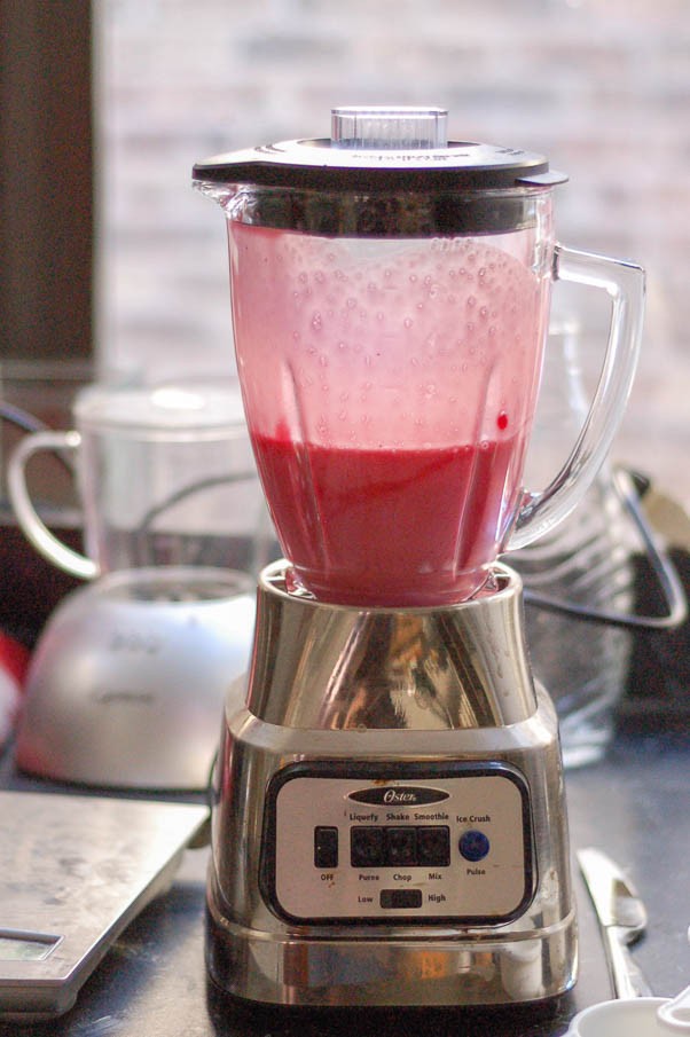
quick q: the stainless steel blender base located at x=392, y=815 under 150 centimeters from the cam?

Yes.

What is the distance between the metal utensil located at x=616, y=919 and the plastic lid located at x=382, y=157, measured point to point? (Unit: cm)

36.7

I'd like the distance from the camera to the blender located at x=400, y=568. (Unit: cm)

94.4

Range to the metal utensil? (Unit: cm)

102.2

